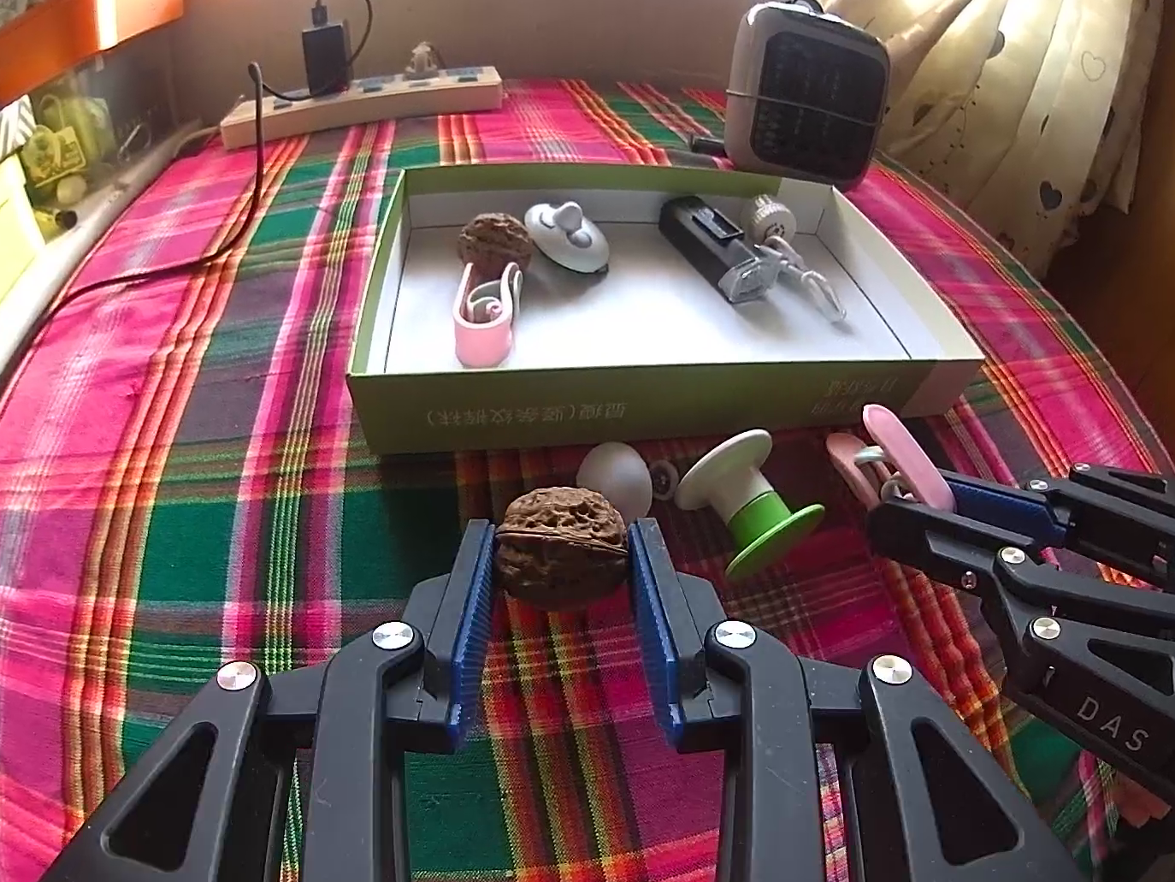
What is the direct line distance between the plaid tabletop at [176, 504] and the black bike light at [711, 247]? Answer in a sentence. The straight-line distance between the plaid tabletop at [176, 504] and the black bike light at [711, 247] is 24.3 cm.
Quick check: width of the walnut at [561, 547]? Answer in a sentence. To fit around the walnut at [561, 547], the fingers should spread 2.8 cm.
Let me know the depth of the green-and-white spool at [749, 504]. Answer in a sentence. The green-and-white spool at [749, 504] has a depth from the camera of 13.5 cm.
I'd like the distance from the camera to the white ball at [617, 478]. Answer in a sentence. The white ball at [617, 478] is at a depth of 13.9 cm.
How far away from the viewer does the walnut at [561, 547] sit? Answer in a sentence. In this image, the depth of the walnut at [561, 547] is roughly 10.6 cm.
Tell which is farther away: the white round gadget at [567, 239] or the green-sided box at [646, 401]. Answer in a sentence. Between the white round gadget at [567, 239] and the green-sided box at [646, 401], the object deeper in the scene is the white round gadget.
